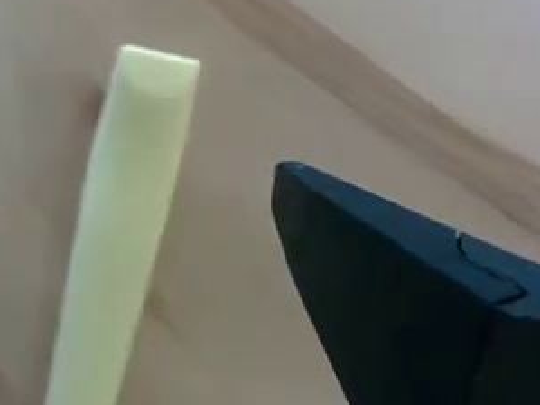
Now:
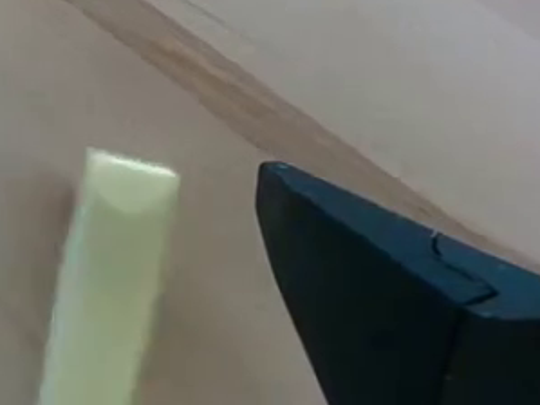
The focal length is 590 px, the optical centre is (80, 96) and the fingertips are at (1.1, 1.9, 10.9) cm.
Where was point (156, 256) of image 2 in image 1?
[178, 142]
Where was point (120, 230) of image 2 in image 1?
[145, 114]
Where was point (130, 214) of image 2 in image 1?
[158, 101]
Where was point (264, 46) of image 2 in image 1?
out of view
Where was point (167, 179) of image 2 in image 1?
[189, 68]
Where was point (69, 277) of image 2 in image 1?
[100, 160]
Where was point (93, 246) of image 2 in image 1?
[118, 135]
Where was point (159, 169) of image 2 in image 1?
[183, 58]
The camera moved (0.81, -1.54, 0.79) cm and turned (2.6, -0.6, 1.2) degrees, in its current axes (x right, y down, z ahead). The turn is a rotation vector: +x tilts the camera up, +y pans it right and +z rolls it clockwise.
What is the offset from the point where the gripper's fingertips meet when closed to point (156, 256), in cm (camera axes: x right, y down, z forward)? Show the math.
Match in image 1: (178, 142)
Lens distortion: small
Without the rotation = (178, 142) rotated by (-2.6, 0.6, -1.2) degrees = (186, 167)
Disparity in y = 167 - 256 = -89 px
Pixels from centre = 167 - 96 = 71 px
Depth = (focal length × move down - pixels from centre × move ahead) / disparity = (590 × (-1.54) - 71 × 0.79) / (-89) = (-908.6 - 56.09) / (-89) = -964.69 / (-89) = 10.8 cm
Right of the camera = (x - centre x) × depth / focal length = (156 - 80) × 10.8 / 590 = 1.4 cm
Down from the camera = (y - centre y) × depth / focal length = (256 - 96) × 10.8 / 590 = 2.9 cm
Offset = (right, down, depth) - fingertips = (1.4, 2.9, 10.8) - (1.1, 1.9, 10.9) = (0.3, 1.0, -0.1) cm
Between the fingers? yes
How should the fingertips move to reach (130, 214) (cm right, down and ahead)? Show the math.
Match in image 1: (158, 101)
Lens distortion: small
Without the rotation = (158, 101) rotated by (-2.6, 0.6, -1.2) degrees = (165, 126)
Disparity in y = 126 - 214 = -88 px
Pixels from centre = 126 - 96 = 30 px
Depth = (focal length × move down - pixels from centre × move ahead) / disparity = (590 × (-1.54) - 30 × 0.79) / (-88) = (-908.6 - 23.7) / (-88) = -932.3 / (-88) = 10.6 cm
Right of the camera = (x - centre x) × depth / focal length = (130 - 80) × 10.6 / 590 = 0.9 cm
Down from the camera = (y - centre y) × depth / focal length = (214 - 96) × 10.6 / 590 = 2.1 cm
Offset = (right, down, depth) - fingertips = (0.9, 2.1, 10.6) - (1.1, 1.9, 10.9) = (-0.2, 0.2, -0.3) cm
Between the fingers? yes
